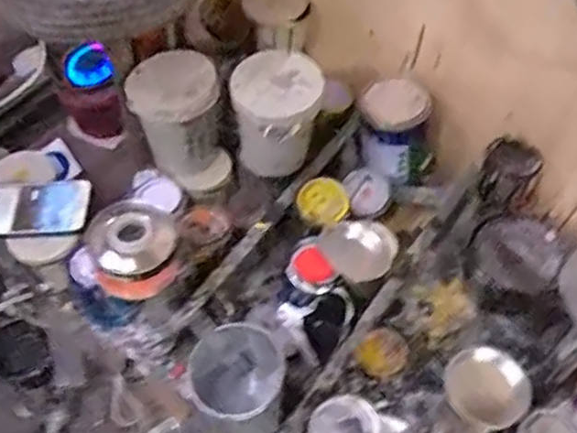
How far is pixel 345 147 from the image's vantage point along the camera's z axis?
990 mm

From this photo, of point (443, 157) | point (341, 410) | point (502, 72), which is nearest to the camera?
point (341, 410)

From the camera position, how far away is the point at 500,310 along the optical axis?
36.43 inches

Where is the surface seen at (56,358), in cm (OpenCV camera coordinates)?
(-46.6, 28.5, 141.4)

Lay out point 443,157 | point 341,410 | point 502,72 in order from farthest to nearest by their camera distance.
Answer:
point 443,157
point 502,72
point 341,410

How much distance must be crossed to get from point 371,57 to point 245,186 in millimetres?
299

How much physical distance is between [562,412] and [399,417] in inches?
7.94

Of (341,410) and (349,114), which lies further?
(349,114)

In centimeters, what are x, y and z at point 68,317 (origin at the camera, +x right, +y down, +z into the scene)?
(-43.5, 19.9, 139.0)

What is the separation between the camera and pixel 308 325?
0.907m

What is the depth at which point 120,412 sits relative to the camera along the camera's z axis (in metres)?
1.412

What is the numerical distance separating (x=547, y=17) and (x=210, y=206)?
0.501 metres

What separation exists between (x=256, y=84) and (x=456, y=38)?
29.1 centimetres

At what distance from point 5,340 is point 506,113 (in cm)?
105.6

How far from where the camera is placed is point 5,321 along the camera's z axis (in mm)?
1394

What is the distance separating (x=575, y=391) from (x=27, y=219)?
2.322ft

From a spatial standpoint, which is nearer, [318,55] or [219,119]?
[219,119]

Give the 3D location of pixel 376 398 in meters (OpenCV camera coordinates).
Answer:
(0.113, 0.231, 0.875)

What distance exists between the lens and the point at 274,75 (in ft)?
2.723

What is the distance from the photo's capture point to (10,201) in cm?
91.9

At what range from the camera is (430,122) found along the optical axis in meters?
0.968

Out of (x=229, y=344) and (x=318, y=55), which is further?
(x=318, y=55)

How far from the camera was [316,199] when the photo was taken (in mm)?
911
